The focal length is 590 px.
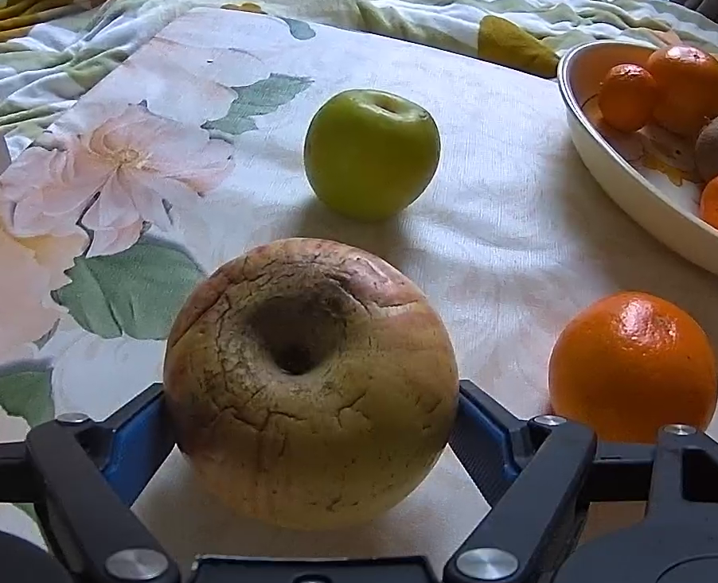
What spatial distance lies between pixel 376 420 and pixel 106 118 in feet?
0.717

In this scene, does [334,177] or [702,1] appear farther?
[702,1]

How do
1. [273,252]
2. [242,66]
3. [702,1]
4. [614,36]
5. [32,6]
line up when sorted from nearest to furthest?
[273,252]
[242,66]
[32,6]
[614,36]
[702,1]

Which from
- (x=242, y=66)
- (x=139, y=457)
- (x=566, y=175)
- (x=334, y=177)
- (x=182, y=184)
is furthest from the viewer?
(x=242, y=66)

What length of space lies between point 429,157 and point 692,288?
0.135 meters

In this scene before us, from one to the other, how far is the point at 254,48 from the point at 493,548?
31.7cm

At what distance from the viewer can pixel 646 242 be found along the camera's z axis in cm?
25.2

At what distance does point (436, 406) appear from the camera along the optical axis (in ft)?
0.407

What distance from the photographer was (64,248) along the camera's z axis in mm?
207

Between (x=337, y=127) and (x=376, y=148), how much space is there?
16 mm

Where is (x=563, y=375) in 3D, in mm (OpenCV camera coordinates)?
(61, 26, 170)

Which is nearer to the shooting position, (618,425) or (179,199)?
(618,425)

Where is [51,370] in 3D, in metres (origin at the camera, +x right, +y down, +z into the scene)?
(-0.099, 0.027, 0.174)

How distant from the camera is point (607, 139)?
29.3 cm

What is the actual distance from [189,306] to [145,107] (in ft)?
0.588

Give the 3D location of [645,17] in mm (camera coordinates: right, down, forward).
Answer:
(510, -464, 867)

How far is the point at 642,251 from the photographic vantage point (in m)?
0.248

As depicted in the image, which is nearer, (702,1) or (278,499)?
(278,499)

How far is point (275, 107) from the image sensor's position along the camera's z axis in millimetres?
283

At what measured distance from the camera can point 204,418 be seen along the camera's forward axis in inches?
4.69

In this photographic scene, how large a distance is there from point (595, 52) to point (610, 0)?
2.769ft

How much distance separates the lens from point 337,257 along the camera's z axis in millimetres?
133

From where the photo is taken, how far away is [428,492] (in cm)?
16.7
